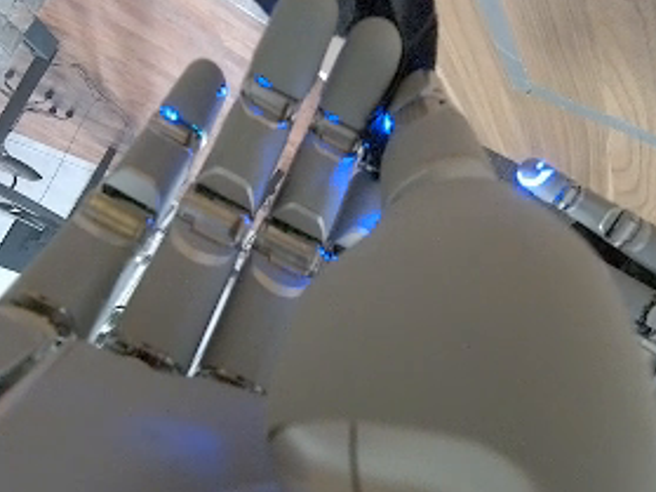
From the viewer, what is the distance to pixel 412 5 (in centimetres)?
13.9

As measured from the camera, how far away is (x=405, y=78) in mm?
139

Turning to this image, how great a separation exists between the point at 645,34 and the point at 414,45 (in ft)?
0.645

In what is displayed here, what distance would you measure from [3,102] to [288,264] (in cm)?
45.5

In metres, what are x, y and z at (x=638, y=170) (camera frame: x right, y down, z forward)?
(0.250, -0.056, 0.427)

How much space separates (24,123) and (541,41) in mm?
443

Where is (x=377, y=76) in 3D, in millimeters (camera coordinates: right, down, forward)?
(12, -39, 132)

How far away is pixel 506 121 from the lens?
20.58 inches

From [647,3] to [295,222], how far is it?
0.226 meters

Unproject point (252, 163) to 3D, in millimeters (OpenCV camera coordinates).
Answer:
(-17, -18, 121)

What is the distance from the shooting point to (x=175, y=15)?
20.67 inches

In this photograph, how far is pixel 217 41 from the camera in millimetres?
566

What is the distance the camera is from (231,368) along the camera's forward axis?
4.27 inches

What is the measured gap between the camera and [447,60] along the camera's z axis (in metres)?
0.470

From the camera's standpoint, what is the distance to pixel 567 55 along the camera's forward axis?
0.336m

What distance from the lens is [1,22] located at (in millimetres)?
428
